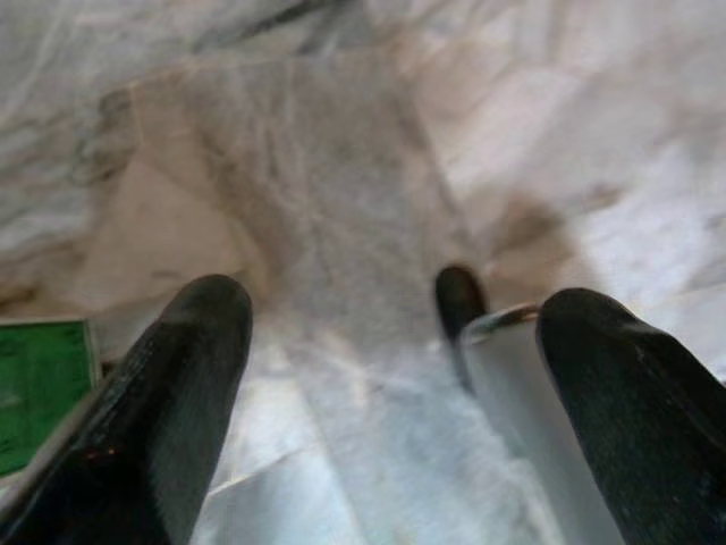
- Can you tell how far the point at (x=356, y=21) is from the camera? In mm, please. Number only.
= 661
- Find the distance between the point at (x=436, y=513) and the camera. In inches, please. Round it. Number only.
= 25
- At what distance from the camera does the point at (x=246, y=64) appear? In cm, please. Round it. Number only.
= 67
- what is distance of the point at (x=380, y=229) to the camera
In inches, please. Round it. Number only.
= 26
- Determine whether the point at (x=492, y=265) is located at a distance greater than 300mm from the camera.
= Yes
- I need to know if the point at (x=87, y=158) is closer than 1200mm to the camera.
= Yes
